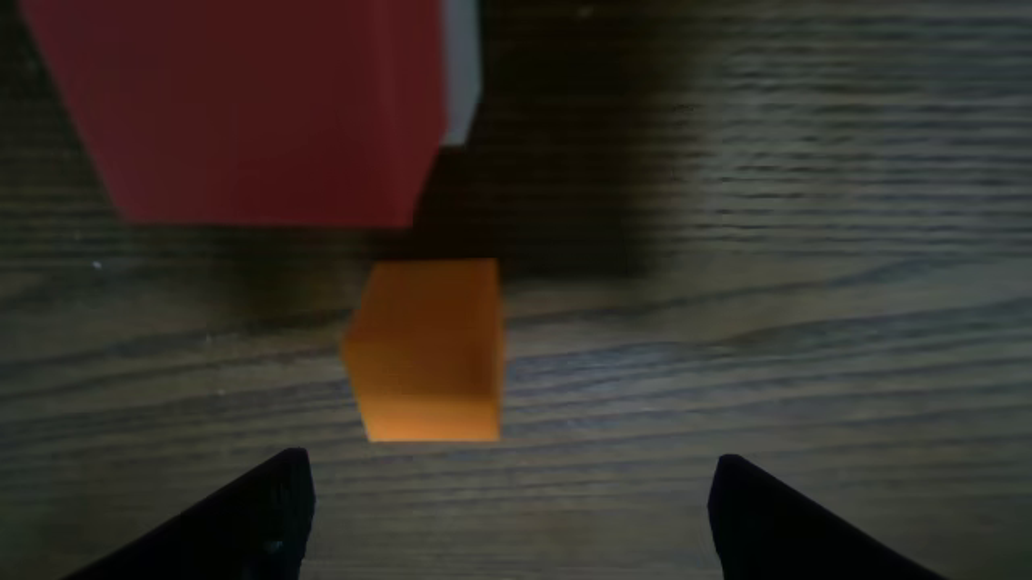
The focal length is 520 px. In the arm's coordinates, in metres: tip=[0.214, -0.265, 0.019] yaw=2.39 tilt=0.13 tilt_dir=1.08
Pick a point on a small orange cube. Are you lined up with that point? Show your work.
Small orange cube: at (428, 352)
Where the gripper would land: (509, 365)
Gap right in the picture ≈ -0.013 m
Gap up in the picture ≈ 0.026 m
Picture right, in the arm's axes = (cos(yaw), sin(yaw)) = (cos(2.39), sin(2.39)) = (-0.731, 0.683)
Picture up, in the arm's axes = (-sin(yaw), cos(yaw)) = (-0.683, -0.731)
Move = gap right * picture right + gap up * picture up = -0.013 * (-0.731, 0.683) + 0.026 * (-0.683, -0.731) = (-0.008, -0.028) m
New position = tip + move = (0.214, -0.265) + (-0.008, -0.028) = (0.206, -0.293) m
Length of the move = sqrt((-0.008)^2 + (-0.028)^2) = 0.029 m
Lined up (within 0.02 m)? 0.029 >= 0.02, so no
